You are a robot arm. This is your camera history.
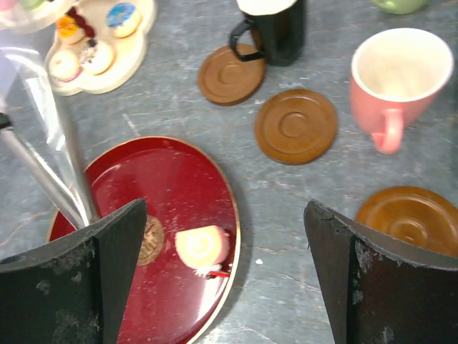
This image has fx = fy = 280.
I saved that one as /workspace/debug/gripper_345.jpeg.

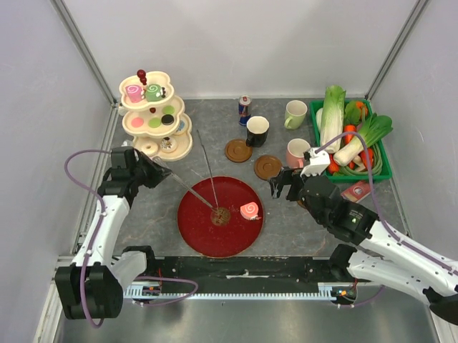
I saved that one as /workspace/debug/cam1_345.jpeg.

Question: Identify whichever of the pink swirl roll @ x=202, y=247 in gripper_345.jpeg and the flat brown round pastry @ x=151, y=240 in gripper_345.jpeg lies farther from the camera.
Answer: the flat brown round pastry

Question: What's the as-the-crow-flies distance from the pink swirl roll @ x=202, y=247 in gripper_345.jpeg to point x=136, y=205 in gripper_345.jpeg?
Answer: approx. 20.8 centimeters

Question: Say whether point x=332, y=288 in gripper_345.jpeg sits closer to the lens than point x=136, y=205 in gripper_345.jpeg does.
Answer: yes

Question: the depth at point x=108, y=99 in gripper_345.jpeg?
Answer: approx. 51.7 centimeters

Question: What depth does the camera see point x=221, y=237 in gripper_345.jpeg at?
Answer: approx. 33.0 centimeters

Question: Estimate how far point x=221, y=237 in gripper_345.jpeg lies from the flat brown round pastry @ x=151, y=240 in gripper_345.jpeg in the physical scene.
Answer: approx. 11.9 centimeters

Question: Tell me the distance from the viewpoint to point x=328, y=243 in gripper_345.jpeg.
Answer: approx. 11.5 centimeters

